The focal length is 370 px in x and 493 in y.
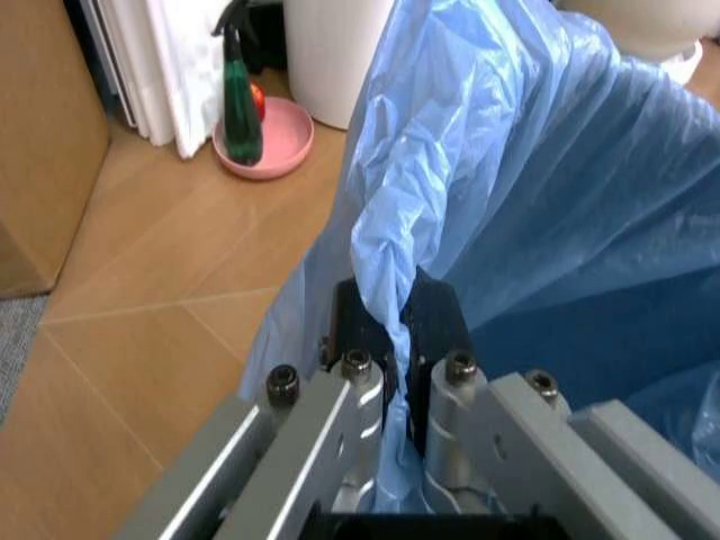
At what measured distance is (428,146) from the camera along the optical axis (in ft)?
0.364

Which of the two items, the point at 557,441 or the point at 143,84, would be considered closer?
the point at 557,441

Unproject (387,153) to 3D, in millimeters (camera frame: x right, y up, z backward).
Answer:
(11, 29, -122)

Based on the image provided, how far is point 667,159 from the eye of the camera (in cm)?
16.8

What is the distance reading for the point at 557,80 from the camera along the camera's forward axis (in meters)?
0.146

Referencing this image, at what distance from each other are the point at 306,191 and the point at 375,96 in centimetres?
61.9

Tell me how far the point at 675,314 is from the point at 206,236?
0.646m

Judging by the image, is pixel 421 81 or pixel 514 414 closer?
pixel 514 414

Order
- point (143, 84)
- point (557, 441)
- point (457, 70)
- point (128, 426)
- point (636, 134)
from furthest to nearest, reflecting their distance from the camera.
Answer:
point (143, 84), point (128, 426), point (636, 134), point (457, 70), point (557, 441)

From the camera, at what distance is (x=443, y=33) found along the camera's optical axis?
0.124m

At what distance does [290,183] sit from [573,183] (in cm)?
62.1

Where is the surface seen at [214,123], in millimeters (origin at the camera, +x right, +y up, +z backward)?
(-301, 237, -775)

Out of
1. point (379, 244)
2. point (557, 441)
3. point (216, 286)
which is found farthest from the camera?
point (216, 286)

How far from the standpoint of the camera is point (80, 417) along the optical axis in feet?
1.596

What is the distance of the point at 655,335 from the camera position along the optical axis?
199mm

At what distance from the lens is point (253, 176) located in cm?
73.0

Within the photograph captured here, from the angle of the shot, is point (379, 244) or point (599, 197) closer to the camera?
point (379, 244)

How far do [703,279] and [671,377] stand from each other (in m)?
0.046

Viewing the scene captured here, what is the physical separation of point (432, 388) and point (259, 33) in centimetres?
103.8

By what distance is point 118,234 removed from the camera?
25.58 inches

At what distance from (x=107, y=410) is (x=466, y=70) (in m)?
0.565

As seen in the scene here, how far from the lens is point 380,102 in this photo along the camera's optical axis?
0.126 metres

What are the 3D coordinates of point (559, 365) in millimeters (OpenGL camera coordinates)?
(127, -44, -223)
